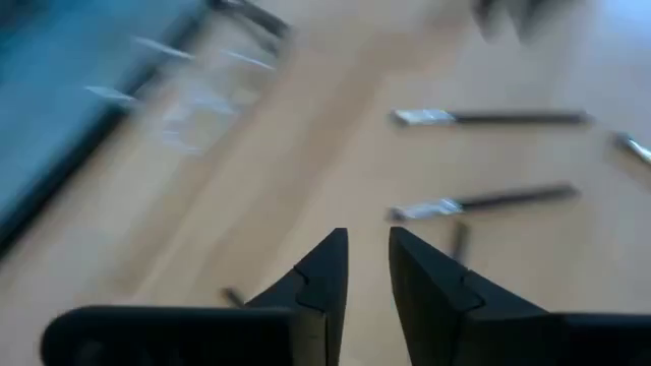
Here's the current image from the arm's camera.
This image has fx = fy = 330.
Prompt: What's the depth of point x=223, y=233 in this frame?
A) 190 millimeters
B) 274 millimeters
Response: B

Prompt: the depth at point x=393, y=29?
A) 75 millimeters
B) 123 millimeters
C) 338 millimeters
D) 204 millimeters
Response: C

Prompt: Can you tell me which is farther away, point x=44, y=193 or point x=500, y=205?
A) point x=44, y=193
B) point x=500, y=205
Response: A

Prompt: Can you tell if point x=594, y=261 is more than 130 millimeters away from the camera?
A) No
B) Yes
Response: B

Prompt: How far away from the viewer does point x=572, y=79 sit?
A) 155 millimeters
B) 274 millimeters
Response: B

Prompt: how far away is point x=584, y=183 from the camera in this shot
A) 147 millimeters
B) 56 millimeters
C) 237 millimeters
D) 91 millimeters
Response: C

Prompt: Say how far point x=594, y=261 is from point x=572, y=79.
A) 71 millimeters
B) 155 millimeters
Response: B

